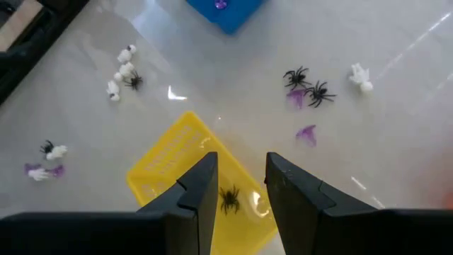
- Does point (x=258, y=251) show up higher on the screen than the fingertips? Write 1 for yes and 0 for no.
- 0.
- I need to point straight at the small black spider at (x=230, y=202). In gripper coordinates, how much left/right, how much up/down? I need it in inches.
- Left by 0.2 inches, down by 4.9 inches.
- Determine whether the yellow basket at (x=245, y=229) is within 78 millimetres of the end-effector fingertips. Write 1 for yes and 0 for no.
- 0
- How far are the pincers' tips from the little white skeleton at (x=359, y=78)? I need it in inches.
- About 8.2 inches.
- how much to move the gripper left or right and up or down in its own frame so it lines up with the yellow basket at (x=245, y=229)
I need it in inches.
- Right by 0.5 inches, down by 5.7 inches.
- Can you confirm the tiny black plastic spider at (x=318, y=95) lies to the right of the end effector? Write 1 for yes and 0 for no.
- 1
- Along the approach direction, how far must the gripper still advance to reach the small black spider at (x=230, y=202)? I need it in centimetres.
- About 12.9 centimetres.
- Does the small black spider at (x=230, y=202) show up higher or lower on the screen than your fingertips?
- Lower.
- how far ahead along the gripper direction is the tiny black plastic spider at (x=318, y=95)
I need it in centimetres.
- About 16.8 centimetres.
